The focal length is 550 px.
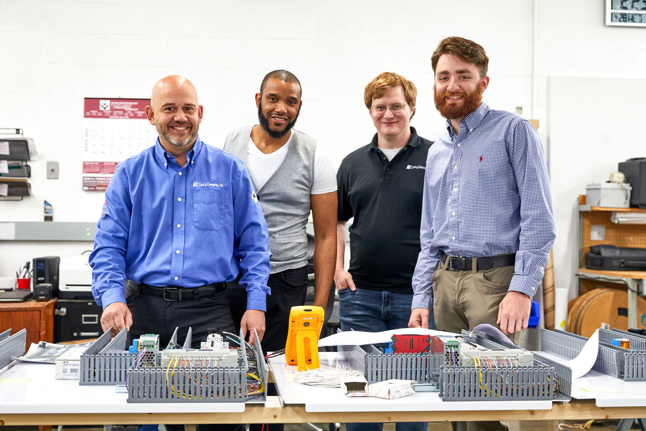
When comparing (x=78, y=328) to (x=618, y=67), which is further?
(x=618, y=67)

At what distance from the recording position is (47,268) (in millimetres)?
3447

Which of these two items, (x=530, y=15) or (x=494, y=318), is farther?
(x=530, y=15)

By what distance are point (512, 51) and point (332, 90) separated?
1486mm

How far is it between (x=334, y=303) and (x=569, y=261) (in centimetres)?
200

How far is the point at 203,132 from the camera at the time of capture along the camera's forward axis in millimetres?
4137

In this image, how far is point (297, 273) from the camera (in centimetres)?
223

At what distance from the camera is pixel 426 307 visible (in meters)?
1.91

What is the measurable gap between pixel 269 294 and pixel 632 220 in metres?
3.38

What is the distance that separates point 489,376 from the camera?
4.01ft

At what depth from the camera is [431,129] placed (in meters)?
4.32

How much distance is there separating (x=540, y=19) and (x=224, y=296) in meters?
3.78

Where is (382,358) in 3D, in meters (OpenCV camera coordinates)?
(0.15, 0.35, 1.33)

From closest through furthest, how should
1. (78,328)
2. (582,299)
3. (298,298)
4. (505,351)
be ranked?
1. (505,351)
2. (298,298)
3. (78,328)
4. (582,299)

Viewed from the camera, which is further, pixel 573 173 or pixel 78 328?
pixel 573 173

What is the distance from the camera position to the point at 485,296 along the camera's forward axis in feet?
5.67

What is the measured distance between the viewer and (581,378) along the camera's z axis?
139 centimetres

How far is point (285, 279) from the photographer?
2182 millimetres

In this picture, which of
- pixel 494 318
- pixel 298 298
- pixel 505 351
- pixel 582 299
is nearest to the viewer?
pixel 505 351

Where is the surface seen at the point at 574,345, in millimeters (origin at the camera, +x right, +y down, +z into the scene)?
(725, 374, 1575)

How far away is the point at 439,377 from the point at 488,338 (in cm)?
32

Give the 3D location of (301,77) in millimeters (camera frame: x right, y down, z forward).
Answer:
(-165, -1066, 4207)

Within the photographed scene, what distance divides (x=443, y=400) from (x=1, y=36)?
4.14 meters
